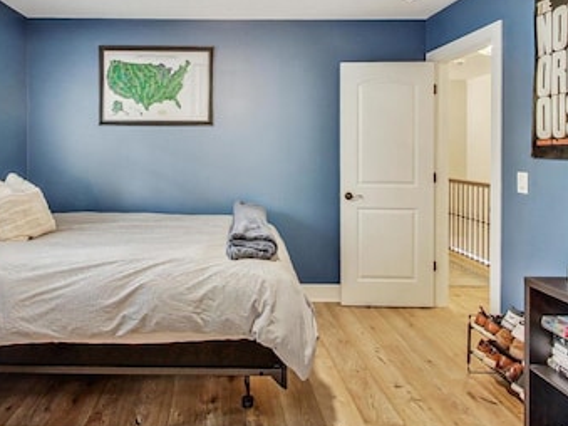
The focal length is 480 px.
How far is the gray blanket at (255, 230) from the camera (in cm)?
258.7
